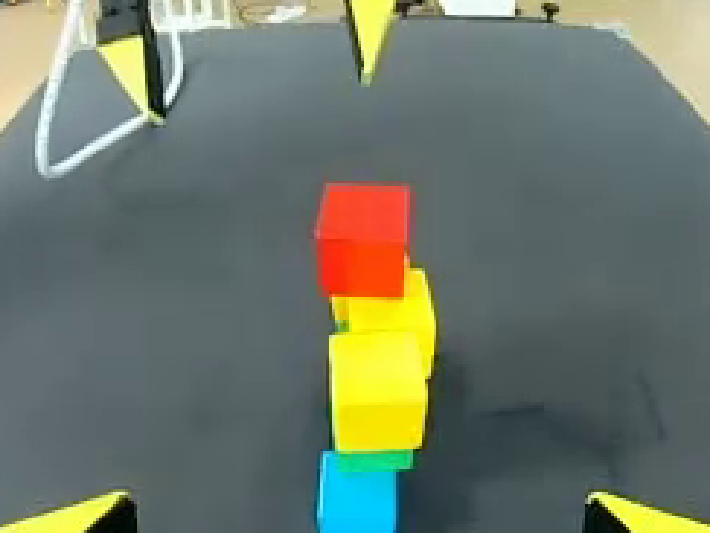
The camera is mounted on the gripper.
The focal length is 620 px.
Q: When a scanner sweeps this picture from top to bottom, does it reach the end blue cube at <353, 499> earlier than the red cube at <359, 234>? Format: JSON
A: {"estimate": "no"}
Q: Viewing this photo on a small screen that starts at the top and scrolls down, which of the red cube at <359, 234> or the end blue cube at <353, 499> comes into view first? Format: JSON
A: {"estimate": "the red cube"}
